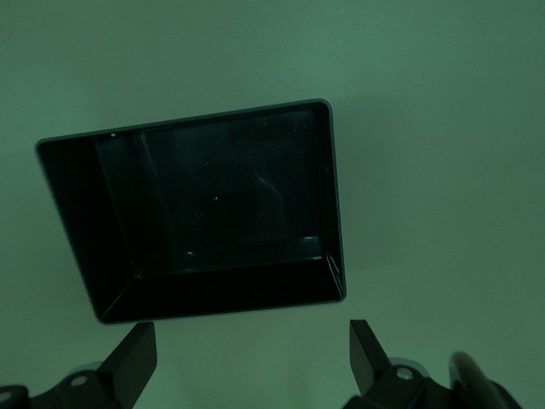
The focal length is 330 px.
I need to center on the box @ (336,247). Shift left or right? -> right
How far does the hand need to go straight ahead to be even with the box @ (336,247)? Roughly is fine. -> 10 inches forward.
